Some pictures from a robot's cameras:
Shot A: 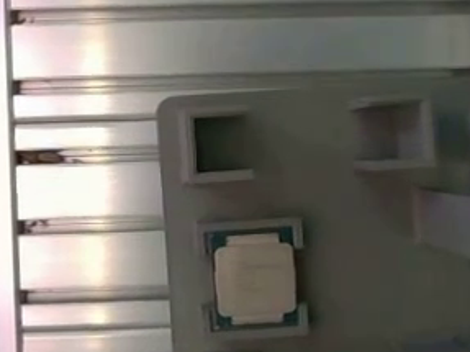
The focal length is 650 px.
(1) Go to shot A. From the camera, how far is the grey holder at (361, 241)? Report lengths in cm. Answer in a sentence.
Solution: The camera is separated from the grey holder at (361, 241) by 37.3 centimeters.
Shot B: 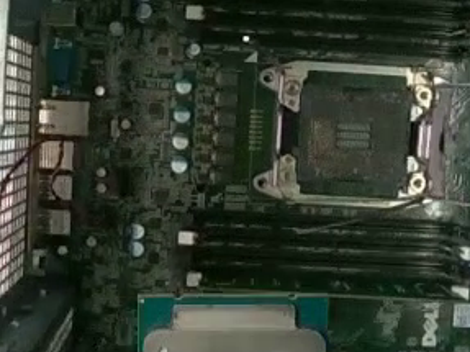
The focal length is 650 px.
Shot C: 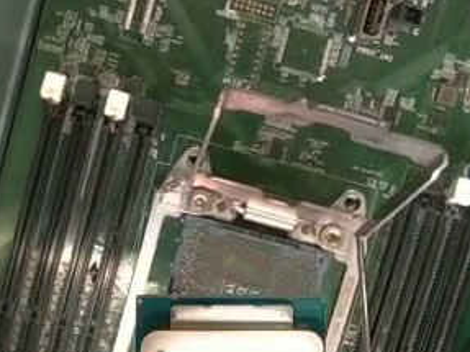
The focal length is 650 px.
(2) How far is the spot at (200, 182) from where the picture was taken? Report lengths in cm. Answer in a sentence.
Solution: In camera coordinates, the spot at (200, 182) has a depth of 21.7 centimeters.
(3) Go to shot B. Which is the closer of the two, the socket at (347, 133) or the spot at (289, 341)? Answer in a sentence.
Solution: Between the socket at (347, 133) and the spot at (289, 341), the one closer to the camera is the spot at (289, 341).
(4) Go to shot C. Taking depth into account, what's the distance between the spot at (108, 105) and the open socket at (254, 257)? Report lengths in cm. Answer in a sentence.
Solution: The estimated distance from the open socket at (254, 257) to the spot at (108, 105) is 7.3 centimeters.
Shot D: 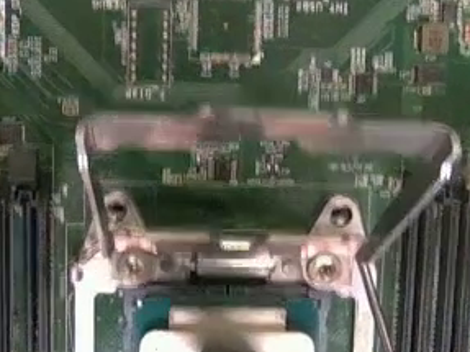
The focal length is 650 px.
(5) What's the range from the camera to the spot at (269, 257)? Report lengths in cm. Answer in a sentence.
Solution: Measured from the camera, the spot at (269, 257) is 16.0 centimeters away.
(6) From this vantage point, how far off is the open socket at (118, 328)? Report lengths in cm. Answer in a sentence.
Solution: From where the picture was taken, the open socket at (118, 328) is about 16.4 centimeters away.
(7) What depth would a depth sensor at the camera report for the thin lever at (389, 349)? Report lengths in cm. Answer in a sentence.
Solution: As far as I can tell, the thin lever at (389, 349) is 17.1 centimeters from the camera.
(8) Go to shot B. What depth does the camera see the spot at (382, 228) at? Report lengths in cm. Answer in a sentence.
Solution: The spot at (382, 228) is at a depth of 35.8 centimeters.
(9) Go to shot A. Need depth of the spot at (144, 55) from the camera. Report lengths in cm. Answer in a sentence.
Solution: In camera coordinates, the spot at (144, 55) has a depth of 36.2 centimeters.
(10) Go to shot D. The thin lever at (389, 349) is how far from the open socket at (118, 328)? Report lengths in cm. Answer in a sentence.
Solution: The Euclidean distance from the open socket at (118, 328) to the thin lever at (389, 349) measures 7.0 centimeters.
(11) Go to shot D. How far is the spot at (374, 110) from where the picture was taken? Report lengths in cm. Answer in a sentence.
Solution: The camera is separated from the spot at (374, 110) by 16.5 centimeters.
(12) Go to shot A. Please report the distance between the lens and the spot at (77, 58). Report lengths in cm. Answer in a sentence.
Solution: From the lens, the spot at (77, 58) is about 35.9 centimeters away.
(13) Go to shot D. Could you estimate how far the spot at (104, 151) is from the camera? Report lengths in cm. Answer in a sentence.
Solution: The spot at (104, 151) has a depth from the camera of 15.9 centimeters.
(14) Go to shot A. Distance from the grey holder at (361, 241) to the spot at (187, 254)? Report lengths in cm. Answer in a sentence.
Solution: A straight line from the spot at (187, 254) to the grey holder at (361, 241) would be 9.8 centimeters long.
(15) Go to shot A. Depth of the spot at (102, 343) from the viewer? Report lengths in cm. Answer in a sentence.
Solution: Along the camera's viewing axis, the spot at (102, 343) is 37.0 centimeters out.
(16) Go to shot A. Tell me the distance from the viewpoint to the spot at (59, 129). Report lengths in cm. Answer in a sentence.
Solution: As far as I can tell, the spot at (59, 129) is 36.1 centimeters from the camera.
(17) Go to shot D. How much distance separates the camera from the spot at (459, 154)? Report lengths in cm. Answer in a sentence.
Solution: Relative to the camera, the spot at (459, 154) sits at a depth of 16.9 centimeters.
